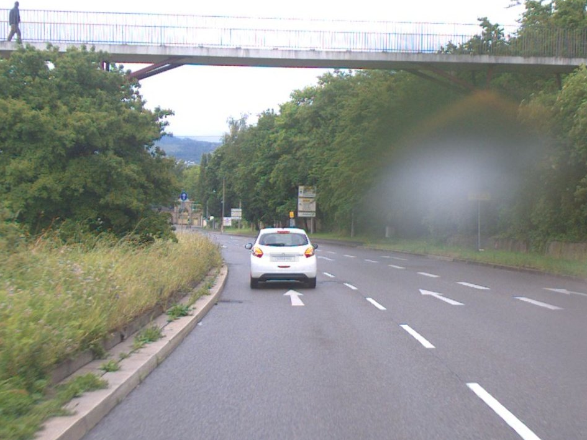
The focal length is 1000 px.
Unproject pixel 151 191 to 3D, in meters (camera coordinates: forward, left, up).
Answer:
(23.71, 3.32, 0.64)

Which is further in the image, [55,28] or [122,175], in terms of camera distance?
[55,28]

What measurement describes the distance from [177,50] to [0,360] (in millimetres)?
33455

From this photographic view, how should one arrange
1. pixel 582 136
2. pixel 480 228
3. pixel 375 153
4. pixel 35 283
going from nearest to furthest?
pixel 35 283, pixel 582 136, pixel 480 228, pixel 375 153

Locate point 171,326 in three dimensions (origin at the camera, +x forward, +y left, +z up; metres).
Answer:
(14.23, 1.72, -1.43)

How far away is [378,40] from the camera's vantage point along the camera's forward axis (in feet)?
135

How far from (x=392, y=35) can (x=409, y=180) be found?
85.0ft

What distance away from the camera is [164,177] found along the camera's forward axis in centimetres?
2341

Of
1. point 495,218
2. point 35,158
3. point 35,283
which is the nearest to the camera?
point 35,283

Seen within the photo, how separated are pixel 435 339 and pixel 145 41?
28527 millimetres

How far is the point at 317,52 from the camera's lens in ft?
133

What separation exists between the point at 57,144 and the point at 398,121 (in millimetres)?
50577

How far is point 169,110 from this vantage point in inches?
908

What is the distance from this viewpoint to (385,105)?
69521mm

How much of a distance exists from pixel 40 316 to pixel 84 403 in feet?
3.80

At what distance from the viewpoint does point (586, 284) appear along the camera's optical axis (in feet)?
85.0

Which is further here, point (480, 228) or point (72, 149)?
point (480, 228)

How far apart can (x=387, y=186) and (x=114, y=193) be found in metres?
48.1

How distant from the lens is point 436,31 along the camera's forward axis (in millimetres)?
41199

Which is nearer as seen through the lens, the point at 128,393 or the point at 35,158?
the point at 128,393

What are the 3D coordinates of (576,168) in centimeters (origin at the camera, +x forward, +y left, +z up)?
(3229, -923, 161)

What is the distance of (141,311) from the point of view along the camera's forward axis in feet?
45.3

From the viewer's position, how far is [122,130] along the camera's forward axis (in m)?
22.4
